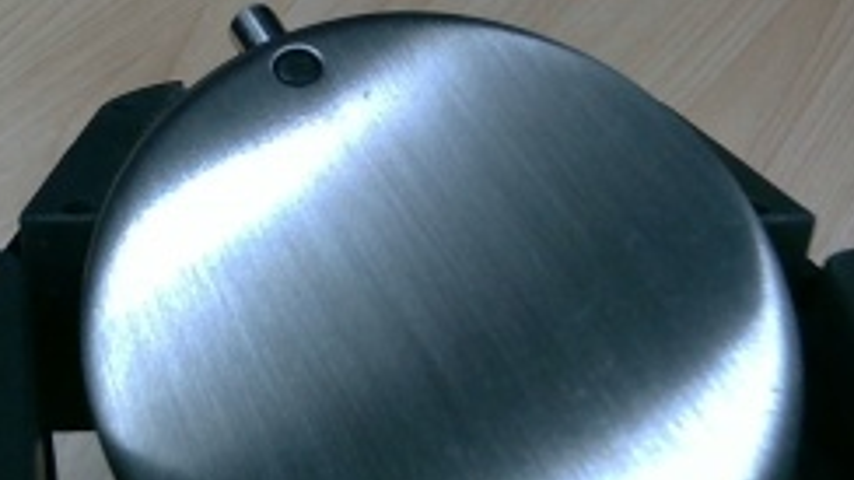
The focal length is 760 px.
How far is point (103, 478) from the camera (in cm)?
15.9
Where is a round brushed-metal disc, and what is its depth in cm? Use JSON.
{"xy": [442, 320], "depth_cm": 6.7}
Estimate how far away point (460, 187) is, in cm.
7.4
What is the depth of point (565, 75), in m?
0.080
